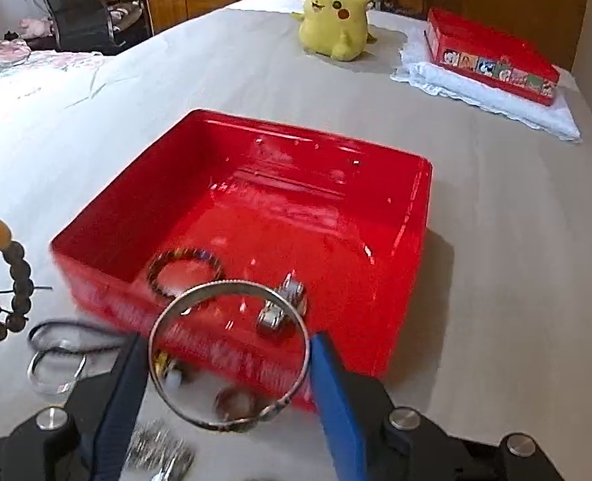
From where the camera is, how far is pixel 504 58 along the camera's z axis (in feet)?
1.97

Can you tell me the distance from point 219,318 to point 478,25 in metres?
0.83

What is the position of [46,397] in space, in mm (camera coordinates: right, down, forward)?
(-176, 115, 240)

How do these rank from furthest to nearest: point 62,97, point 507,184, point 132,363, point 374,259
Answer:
point 62,97
point 507,184
point 374,259
point 132,363

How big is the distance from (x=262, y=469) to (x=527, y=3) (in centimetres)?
276.3

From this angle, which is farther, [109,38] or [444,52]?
[109,38]

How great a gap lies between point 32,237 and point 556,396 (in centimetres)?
50.1

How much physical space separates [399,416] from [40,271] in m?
0.35

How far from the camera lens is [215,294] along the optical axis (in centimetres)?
13.6

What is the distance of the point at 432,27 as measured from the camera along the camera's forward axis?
697mm

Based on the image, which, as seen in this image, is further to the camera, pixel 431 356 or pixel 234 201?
pixel 234 201

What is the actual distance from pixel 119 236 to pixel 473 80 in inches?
23.31

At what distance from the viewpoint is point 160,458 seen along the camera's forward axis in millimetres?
222

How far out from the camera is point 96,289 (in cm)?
25.7

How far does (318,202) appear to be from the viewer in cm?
40.9

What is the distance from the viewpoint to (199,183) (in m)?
0.42

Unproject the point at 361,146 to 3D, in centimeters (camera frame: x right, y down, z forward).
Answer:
(6.2, -8.7, 37.2)

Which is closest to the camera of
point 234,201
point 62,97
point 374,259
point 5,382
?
point 5,382

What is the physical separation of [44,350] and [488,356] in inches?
13.69

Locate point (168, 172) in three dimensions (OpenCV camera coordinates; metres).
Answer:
(-0.123, -0.067, 0.384)

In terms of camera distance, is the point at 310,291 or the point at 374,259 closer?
the point at 310,291

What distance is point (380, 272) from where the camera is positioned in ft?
1.15

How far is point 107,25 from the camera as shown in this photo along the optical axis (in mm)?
1973
